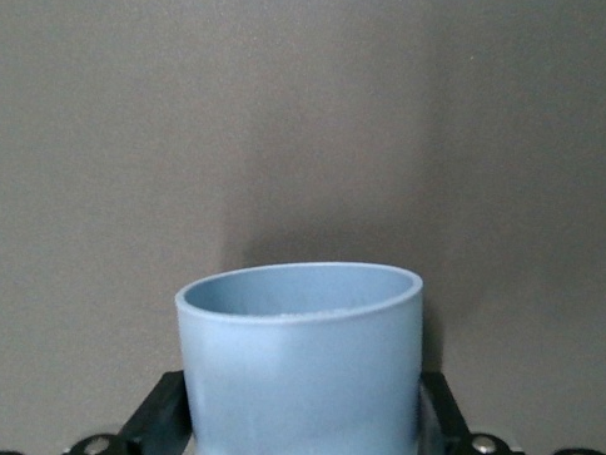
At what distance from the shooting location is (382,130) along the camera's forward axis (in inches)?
7.51

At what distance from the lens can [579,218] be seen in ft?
0.608

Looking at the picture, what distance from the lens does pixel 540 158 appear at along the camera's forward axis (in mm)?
186

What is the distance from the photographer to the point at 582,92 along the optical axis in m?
0.185

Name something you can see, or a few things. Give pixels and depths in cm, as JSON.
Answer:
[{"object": "cup", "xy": [298, 389], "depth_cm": 12.6}]

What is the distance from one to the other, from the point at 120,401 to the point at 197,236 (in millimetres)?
74

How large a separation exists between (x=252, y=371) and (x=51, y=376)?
0.118 m

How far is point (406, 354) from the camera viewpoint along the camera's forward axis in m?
0.141

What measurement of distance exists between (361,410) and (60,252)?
0.139 metres

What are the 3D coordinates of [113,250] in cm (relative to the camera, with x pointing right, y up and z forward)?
(-7.6, -0.9, 19.9)

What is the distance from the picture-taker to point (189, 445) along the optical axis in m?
0.197

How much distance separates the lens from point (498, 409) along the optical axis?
18.8 cm

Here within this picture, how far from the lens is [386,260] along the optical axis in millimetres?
191

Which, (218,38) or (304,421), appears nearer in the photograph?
(304,421)

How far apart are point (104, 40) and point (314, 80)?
3.43 inches

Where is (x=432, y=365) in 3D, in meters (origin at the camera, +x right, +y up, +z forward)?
(0.052, -0.055, 0.190)

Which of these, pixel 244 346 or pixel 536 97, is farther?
pixel 536 97

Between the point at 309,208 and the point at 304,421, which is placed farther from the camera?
the point at 309,208
